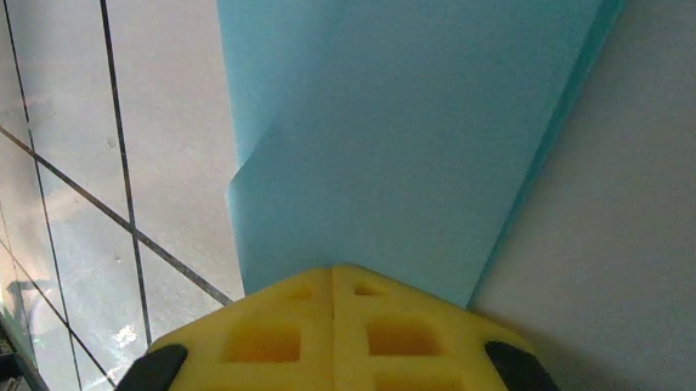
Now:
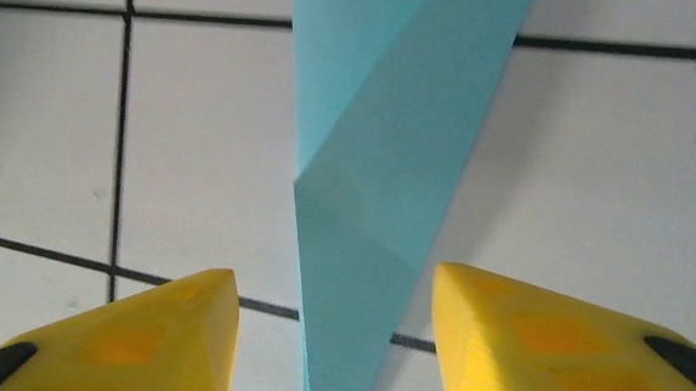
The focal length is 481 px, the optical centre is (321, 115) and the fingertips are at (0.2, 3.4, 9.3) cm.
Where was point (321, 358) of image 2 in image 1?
out of view
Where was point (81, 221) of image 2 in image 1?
[107, 171]
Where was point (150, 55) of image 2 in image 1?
out of view
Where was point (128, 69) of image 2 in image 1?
out of view
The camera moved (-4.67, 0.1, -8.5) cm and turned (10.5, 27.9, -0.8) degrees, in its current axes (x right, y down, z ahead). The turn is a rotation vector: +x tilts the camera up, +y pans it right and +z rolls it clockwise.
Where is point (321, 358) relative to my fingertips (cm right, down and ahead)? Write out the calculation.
Same point in image 1: out of view, so can't triangulate
Estimated depth ~ 15.4 cm
Right of the camera = (x - centre x) * depth / focal length = (321 - 321) * 15.4 / 481 = 0.0 cm
Down from the camera = (y - centre y) * depth / focal length = (358 - 115) * 15.4 / 481 = 7.8 cm
From the fingertips = (right, down, depth) - fingertips = (0.0, 7.8, 15.4) - (0.2, 3.4, 9.3) = (-0.2, 4.4, 6.1) cm
If I closed now, would that point be between the fingertips? no
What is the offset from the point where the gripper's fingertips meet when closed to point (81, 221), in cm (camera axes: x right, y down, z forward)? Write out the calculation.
Same point in image 1: (107, 171)
Lens distortion: small
With the camera's turn undone = (107, 171) rotated by (-10.5, -27.9, 0.8) degrees = (-322, 311)
Parallax in x = -322 - 81 = -403 px
Pixels from centre = -322 - 321 = -643 px
Depth = (focal length * move right - pixels from centre * move ahead) / parallax = (481 * (-4.67) - (-643) * (-8.5)) / (-403) = (-2246.27 - 5465.5) / (-403) = -7711.77 / (-403) = 19.1 cm
Right of the camera = (x - centre x) * depth / focal length = (81 - 321) * 19.1 / 481 = -9.5 cm
Down from the camera = (y - centre y) * depth / focal length = (221 - 115) * 19.1 / 481 = 4.2 cm
From the fingertips = (right, down, depth) - fingertips = (-9.5, 4.2, 19.1) - (0.2, 3.4, 9.3) = (-9.7, 0.8, 9.8) cm
If I closed now, would that point be between the fingertips? no
